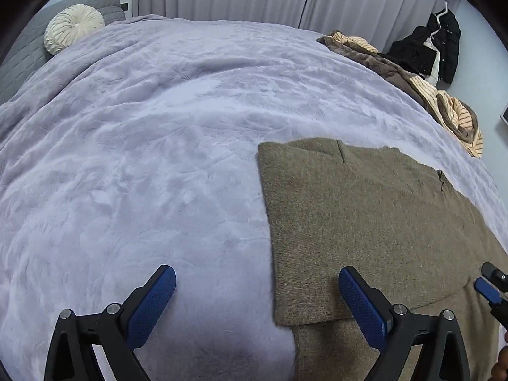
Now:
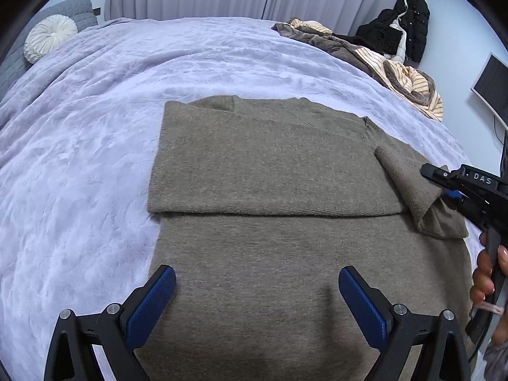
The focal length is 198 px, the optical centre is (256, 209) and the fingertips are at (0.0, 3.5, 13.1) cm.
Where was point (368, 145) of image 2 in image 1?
[447, 210]
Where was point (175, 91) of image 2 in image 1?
[263, 119]
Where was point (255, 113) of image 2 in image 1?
[363, 170]
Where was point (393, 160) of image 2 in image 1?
[461, 224]
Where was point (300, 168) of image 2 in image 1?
[413, 252]
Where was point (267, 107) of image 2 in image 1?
[370, 160]
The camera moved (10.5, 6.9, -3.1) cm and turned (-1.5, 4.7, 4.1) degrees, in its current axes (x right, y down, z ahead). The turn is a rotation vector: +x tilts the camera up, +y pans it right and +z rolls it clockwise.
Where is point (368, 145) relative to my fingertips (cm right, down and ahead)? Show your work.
In image 1: (447, 210)
Lens distortion: too large to triangulate
Estimated depth ≈ 24.5 cm
Right of the camera ≈ 16.3 cm
Down from the camera ≈ -9.3 cm
From the fingertips = (right, down, depth) − fingertips = (16.3, -9.3, 24.5) − (0.0, 3.5, 13.1) = (16.3, -12.8, 11.4) cm
Between the fingers? no
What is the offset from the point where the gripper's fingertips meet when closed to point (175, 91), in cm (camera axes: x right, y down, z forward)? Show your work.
In image 1: (263, 119)
Lens distortion: too large to triangulate
Estimated depth ≈ 24.1 cm
Right of the camera ≈ -12.2 cm
Down from the camera ≈ -17.8 cm
From the fingertips = (right, down, depth) − fingertips = (-12.2, -17.8, 24.1) − (0.0, 3.5, 13.1) = (-12.2, -21.3, 11.0) cm
Between the fingers? no
